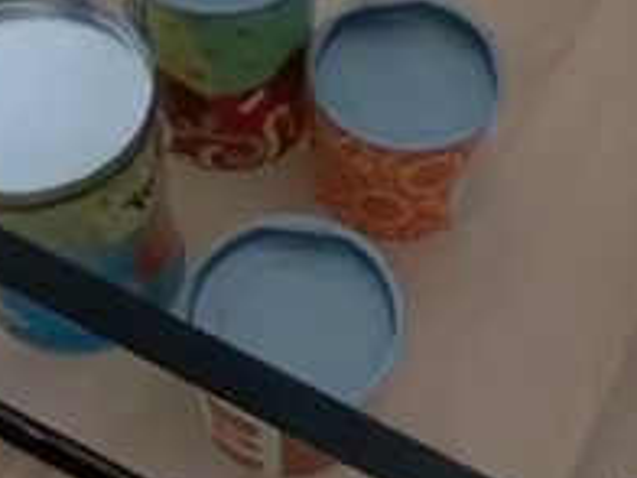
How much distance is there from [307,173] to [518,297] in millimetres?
90

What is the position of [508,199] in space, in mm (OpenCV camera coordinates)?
(73, -15, 400)

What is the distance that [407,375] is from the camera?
1.189 ft

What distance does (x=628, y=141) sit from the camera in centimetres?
41.8

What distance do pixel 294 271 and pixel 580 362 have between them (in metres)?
0.12

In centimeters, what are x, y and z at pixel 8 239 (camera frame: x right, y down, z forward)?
(-6.3, 0.1, 23.0)

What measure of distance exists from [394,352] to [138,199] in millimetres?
84

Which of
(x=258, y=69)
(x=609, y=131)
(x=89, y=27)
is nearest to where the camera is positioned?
(x=89, y=27)

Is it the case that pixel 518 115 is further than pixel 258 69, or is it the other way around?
pixel 518 115

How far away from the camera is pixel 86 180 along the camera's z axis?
28.6cm

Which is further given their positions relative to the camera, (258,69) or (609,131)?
(609,131)

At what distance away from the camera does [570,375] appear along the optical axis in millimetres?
364

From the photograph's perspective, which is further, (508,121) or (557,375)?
(508,121)

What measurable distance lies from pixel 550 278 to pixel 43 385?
17.9cm

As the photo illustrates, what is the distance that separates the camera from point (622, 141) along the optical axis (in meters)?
0.42

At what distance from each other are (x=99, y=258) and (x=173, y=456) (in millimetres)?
73

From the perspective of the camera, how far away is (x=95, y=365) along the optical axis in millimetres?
357

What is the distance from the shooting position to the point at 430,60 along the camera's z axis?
1.182ft

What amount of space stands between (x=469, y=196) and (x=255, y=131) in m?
0.08

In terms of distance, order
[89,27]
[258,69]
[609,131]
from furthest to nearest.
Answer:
1. [609,131]
2. [258,69]
3. [89,27]

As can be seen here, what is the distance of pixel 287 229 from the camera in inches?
12.58

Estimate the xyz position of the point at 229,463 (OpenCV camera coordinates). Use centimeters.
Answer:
(-2.8, 7.3, 34.4)

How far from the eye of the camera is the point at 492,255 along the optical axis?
1.270ft
